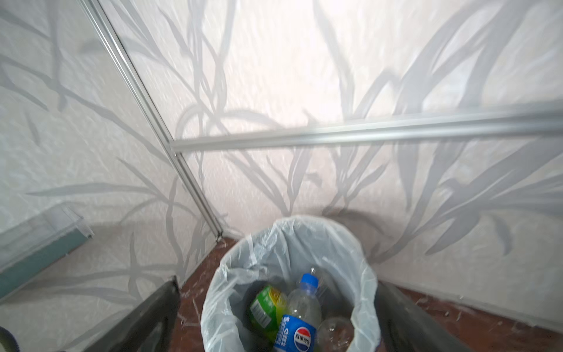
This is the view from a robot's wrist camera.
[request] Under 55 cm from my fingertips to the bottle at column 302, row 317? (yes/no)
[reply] Yes.
